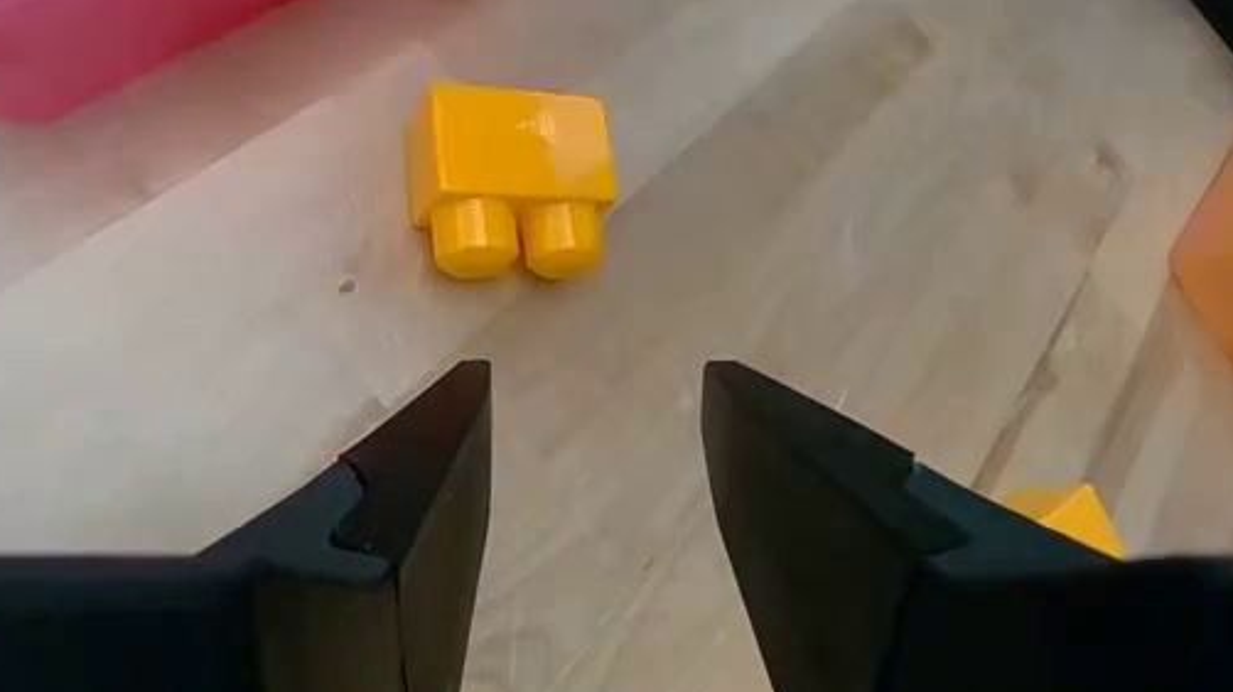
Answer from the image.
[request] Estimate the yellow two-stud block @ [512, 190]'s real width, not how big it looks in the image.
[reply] 0.07 metres
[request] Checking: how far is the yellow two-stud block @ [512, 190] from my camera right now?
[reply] 0.26 metres
